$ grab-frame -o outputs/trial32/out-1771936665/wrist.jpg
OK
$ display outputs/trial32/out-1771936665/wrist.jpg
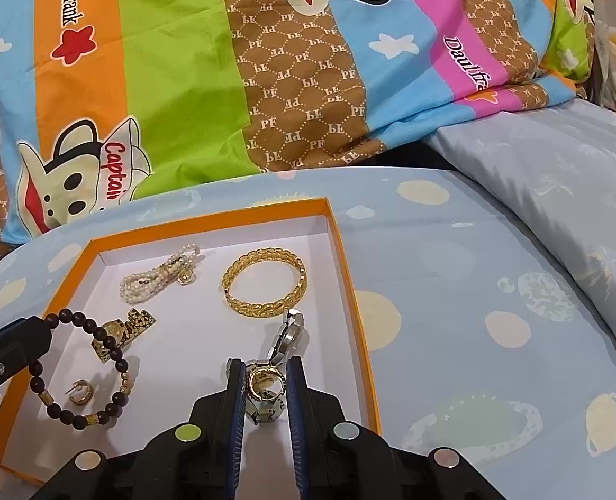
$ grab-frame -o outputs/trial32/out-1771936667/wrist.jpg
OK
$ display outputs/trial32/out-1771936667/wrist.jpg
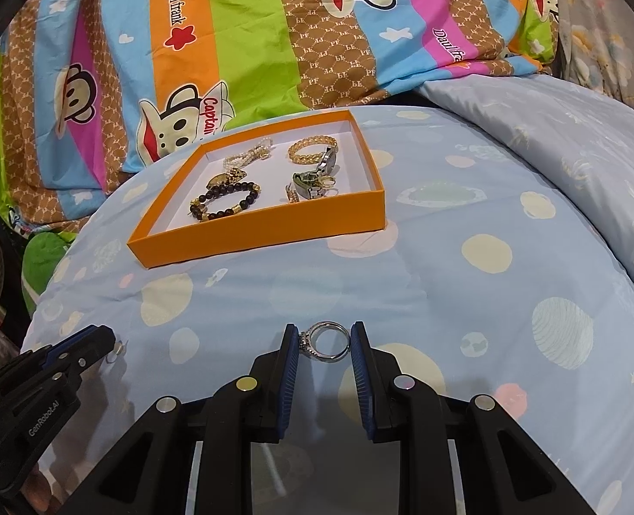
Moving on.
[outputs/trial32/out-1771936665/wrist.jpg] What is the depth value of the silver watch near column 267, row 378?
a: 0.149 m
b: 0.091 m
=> a
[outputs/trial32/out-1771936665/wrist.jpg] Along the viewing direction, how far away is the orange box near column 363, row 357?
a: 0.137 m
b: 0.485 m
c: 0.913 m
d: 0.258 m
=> a
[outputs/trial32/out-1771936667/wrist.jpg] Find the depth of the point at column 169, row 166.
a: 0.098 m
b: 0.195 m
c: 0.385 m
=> c
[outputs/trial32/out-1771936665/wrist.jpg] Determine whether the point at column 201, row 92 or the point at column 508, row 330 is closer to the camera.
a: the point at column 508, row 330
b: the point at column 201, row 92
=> a
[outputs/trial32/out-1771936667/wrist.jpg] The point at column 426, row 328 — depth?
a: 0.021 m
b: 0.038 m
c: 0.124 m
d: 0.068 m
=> c
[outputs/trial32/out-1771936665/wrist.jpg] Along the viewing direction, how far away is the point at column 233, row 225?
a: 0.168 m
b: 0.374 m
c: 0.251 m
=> c
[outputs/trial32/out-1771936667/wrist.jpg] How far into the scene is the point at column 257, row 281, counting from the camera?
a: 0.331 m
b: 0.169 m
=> b
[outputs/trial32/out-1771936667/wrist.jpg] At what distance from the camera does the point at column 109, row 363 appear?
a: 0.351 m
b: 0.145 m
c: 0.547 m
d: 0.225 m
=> b
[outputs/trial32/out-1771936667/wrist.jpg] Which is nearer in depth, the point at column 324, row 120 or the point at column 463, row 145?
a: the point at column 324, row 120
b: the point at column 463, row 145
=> b
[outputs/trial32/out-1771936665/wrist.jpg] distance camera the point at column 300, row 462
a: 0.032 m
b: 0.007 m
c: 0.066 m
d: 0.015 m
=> c
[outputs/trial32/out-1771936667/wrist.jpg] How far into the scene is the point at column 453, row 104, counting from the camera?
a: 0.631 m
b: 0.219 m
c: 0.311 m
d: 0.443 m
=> c
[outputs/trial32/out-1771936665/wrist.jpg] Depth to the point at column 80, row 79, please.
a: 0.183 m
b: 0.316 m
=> b
